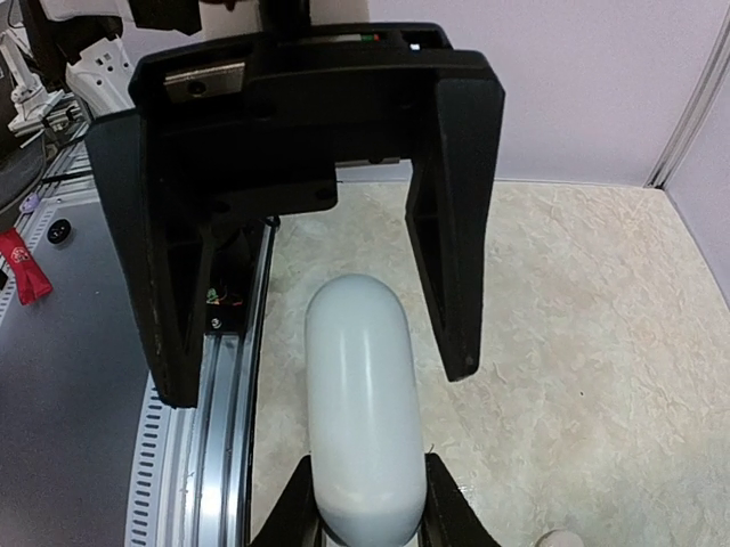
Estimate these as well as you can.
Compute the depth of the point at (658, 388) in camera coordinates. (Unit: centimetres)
Close to 37.4 centimetres.
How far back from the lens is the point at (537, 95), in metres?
0.509 metres from the camera.
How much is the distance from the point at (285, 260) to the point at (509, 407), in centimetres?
approx 32.5 centimetres
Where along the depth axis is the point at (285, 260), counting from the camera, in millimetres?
Its depth is about 499 millimetres.
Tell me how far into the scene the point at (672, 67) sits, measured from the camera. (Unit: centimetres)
Somewhere near 43.7 centimetres.
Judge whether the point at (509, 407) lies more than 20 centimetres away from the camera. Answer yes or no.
yes
